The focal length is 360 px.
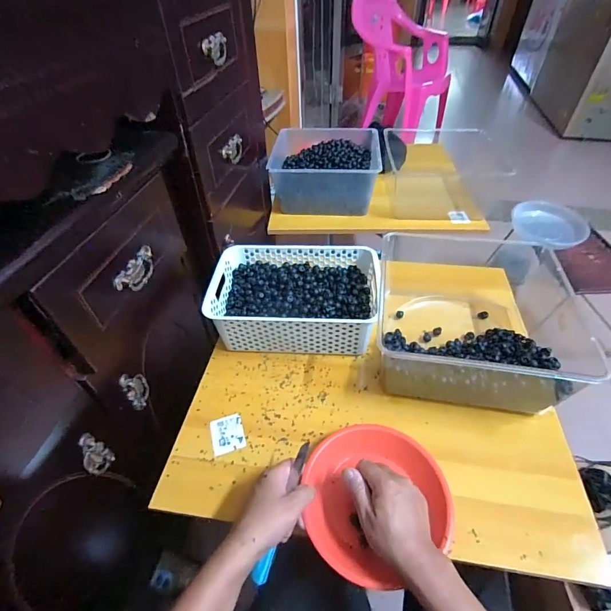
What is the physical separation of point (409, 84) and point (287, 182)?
1788mm

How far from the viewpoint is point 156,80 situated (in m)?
0.488

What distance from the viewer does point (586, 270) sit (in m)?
1.156

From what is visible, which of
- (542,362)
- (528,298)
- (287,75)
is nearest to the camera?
(542,362)

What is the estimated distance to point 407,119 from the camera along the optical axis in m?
2.293

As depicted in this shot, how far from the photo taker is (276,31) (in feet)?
4.838

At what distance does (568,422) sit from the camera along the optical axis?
46.39 inches

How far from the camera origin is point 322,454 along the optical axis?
519 mm

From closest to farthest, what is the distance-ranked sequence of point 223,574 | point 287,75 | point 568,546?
point 223,574, point 568,546, point 287,75

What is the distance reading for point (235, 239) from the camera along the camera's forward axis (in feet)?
2.992

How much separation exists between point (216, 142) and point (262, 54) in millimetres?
1148

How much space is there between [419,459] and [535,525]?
0.517ft

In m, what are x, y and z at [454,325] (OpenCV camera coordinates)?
(0.292, 0.040, 0.696)

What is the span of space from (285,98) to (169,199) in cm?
130.8

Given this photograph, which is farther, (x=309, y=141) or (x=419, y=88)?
(x=419, y=88)

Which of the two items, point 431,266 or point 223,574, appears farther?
point 431,266

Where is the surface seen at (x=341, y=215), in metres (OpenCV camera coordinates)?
(0.101, -0.254, 1.007)

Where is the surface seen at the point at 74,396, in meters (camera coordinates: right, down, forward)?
(-0.300, 0.118, 0.461)

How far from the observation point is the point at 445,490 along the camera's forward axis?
1.567 feet

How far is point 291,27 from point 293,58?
11.2 cm

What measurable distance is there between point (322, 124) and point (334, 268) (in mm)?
2321

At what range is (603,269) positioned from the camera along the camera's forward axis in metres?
1.101

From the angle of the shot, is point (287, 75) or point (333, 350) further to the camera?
point (287, 75)
